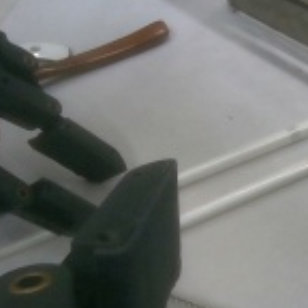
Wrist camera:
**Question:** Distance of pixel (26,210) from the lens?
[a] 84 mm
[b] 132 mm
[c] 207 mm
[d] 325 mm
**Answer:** [c]

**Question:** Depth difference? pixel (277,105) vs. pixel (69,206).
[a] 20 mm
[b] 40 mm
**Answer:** [b]

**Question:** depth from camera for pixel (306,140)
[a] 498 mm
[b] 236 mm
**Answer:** [b]

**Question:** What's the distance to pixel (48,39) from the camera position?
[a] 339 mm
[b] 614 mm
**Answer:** [a]

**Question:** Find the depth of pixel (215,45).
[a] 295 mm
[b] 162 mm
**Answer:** [a]

